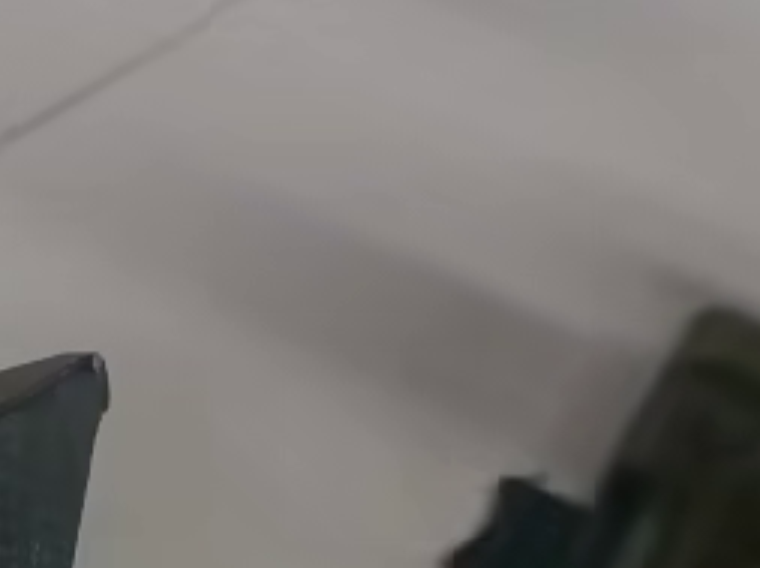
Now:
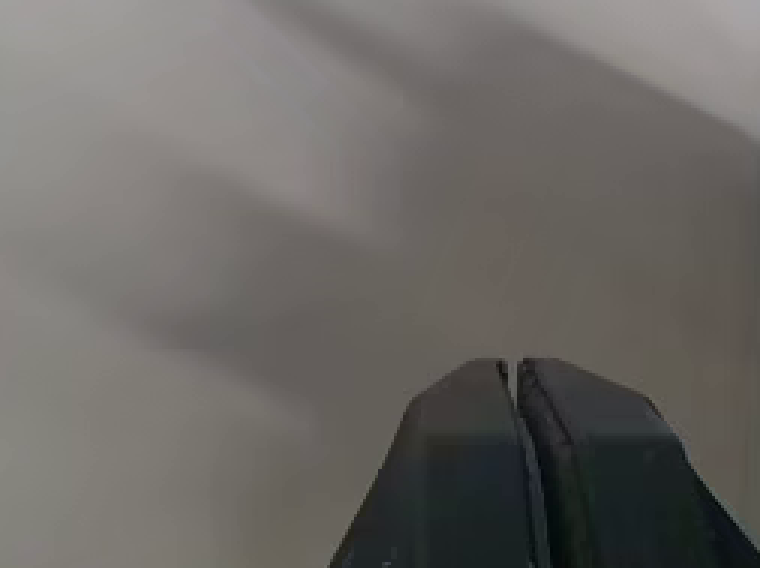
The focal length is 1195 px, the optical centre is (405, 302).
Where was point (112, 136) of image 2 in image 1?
[285, 540]
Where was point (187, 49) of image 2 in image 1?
[344, 459]
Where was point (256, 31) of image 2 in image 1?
[399, 434]
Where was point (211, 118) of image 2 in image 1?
[359, 514]
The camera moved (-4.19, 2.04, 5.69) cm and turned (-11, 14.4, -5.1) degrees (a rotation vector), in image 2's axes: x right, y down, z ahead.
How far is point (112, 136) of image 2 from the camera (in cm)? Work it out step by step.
Match in image 1: (285, 540)
Lens distortion: small
Corrected for the turn = (285, 540) rotated by (11, -14.4, 5.1) degrees = (-40, 288)
Shift in x = -40 − 112 = -152 px
Pixels from centre = -40 − 405 = -445 px
Depth = (focal length × move right − pixels from centre × move ahead) / shift = (1195 × (-4.19) − (-445) × 5.69) / (-152) = (-5007.05 − (-2532.05)) / (-152) = -2475 / (-152) = 16.3 cm
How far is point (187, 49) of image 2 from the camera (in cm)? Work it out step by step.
Match in image 1: (344, 459)
Lens distortion: small
Corrected for the turn = (344, 459) rotated by (11, -14.4, 5.1) degrees = (29, 209)
Shift in y = 209 − 49 = 160 px
Pixels from centre = 209 − 302 = -93 px
Depth = (focal length × move down − pixels from centre × move ahead) / shift = (1195 × 2.04 − (-93) × 5.69) / 160 = (2437.8 − (-529.17)) / 160 = 2966.97 / 160 = 18.5 cm
